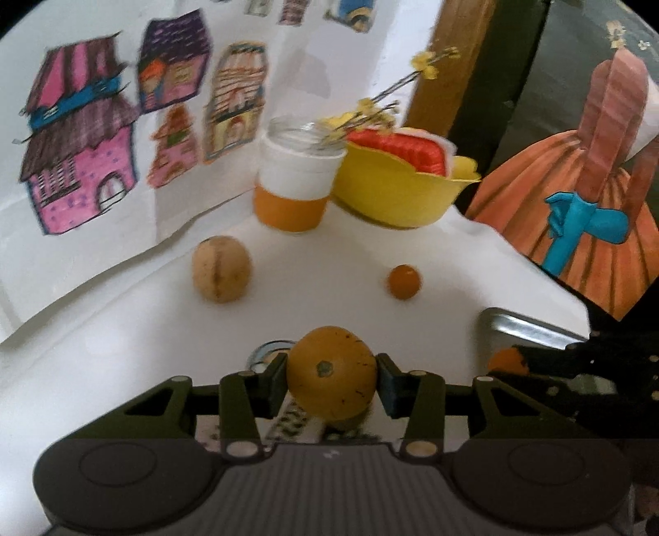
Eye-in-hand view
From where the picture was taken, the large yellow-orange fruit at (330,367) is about 0.129 m away.
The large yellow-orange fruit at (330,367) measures 0.042 m across.
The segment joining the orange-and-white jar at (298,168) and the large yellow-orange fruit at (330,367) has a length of 0.193 m.
